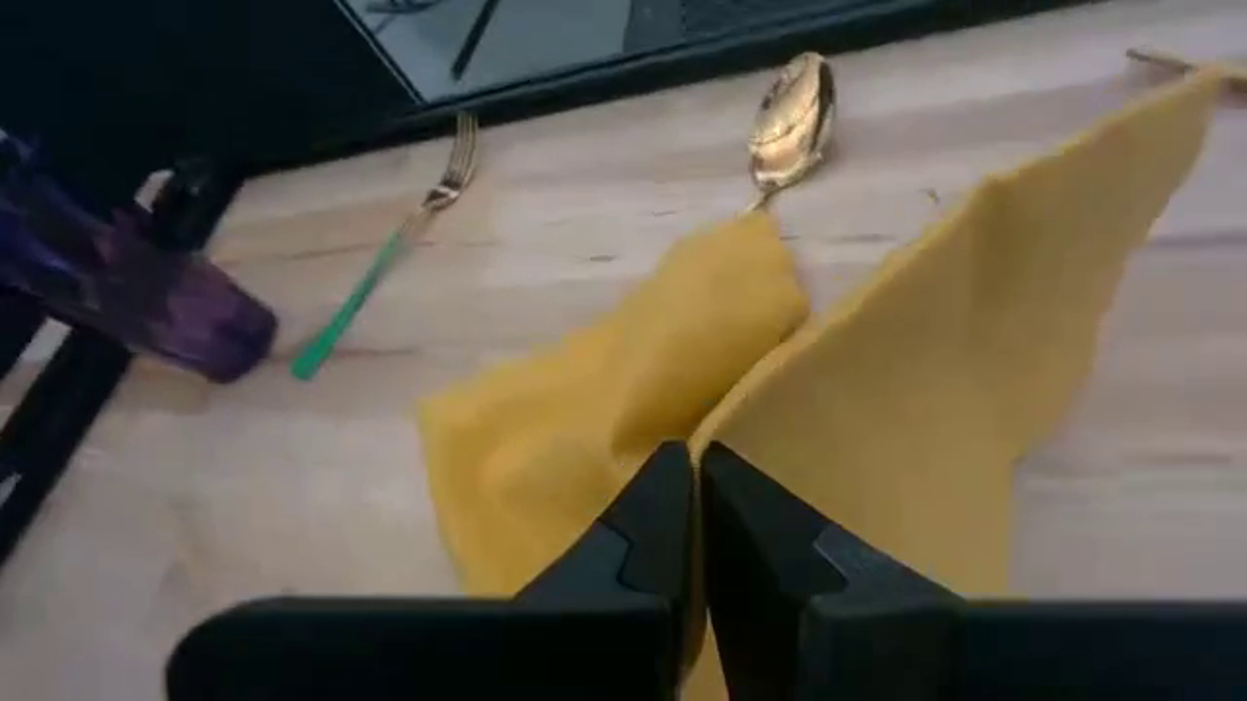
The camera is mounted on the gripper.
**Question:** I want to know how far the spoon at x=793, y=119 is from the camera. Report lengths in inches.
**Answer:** About 11.9 in.

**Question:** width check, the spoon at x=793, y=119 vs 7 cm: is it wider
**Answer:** No

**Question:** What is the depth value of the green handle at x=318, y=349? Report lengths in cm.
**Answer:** 40.2 cm from the camera.

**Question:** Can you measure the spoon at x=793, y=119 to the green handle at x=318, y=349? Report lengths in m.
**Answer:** 0.314 m

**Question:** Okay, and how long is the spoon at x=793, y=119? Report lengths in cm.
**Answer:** I make the spoon at x=793, y=119 about 6.9 cm.

